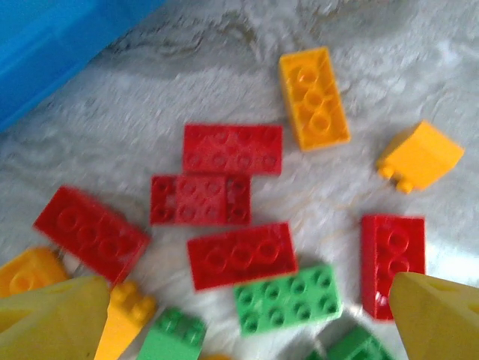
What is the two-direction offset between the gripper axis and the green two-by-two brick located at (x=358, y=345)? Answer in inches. 3 to the right, 4 down
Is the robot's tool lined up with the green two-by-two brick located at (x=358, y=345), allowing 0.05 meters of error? No.
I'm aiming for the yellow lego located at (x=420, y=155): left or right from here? right
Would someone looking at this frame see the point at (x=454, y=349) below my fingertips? Yes.
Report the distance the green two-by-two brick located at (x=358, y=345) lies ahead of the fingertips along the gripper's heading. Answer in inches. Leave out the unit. 2
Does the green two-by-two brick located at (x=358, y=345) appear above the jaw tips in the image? No.
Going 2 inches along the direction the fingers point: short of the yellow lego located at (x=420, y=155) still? Yes.
